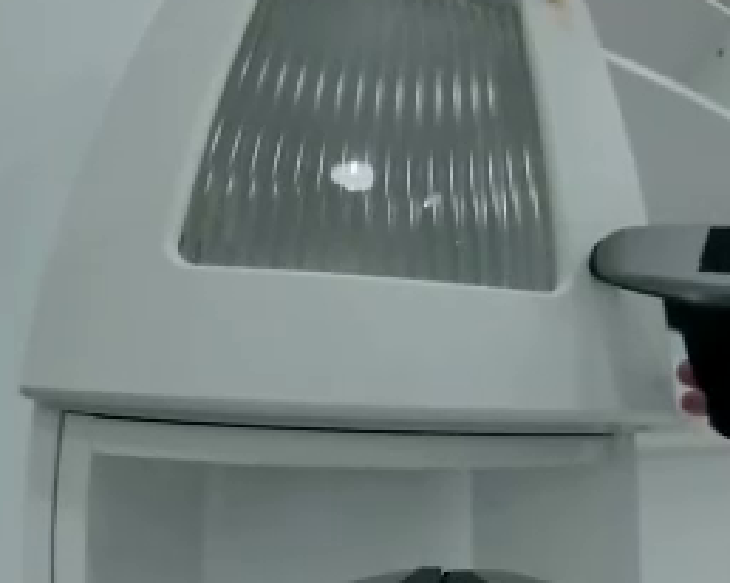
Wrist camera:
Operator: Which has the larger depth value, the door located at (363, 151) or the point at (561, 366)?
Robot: The door located at (363, 151)
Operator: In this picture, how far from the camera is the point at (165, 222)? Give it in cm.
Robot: 18.4 centimeters
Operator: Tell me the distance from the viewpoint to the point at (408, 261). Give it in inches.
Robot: 7.9 inches
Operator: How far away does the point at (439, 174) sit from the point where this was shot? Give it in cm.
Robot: 22.3 centimeters
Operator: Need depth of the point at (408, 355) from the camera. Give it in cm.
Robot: 17.3 centimeters
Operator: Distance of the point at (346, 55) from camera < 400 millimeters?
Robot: Yes
